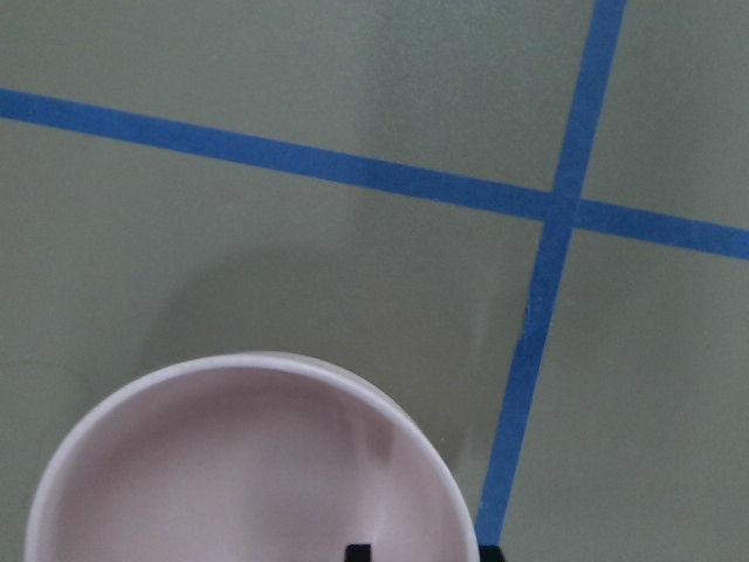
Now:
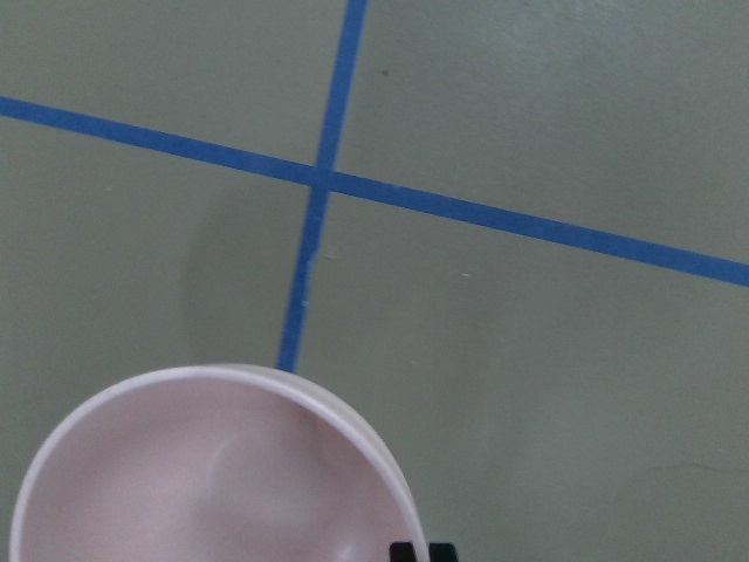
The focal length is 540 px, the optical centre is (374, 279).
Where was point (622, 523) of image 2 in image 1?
out of view
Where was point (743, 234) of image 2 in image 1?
[19, 53]
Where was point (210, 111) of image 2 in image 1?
out of view
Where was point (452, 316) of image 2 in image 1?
out of view
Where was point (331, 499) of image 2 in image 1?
out of view
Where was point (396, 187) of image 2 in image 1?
out of view
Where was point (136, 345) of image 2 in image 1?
out of view
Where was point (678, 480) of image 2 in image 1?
out of view
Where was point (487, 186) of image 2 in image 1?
out of view
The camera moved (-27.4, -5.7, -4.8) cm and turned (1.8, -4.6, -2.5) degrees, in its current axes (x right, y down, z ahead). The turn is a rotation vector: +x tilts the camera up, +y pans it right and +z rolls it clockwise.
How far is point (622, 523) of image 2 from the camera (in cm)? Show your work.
Same point in image 1: out of view, so can't triangulate
Depth ≈ 26.3 cm
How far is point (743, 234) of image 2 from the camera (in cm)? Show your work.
Same point in image 1: (19, 53)
Lens distortion: small
With the camera's turn undone = (19, 53) rotated by (-1.8, 4.6, 2.5) degrees = (91, 69)
Parallax in x = 91 - 743 = -652 px
Pixels from centre = 91 - 374 = -283 px
Depth = (focal length × move right - pixels from centre × move ahead) / parallax = (540 × (-27.4) - (-283) × (-4.8)) / (-652) = (-14796 - 1358.4) / (-652) = -16154.4 / (-652) = 24.8 cm
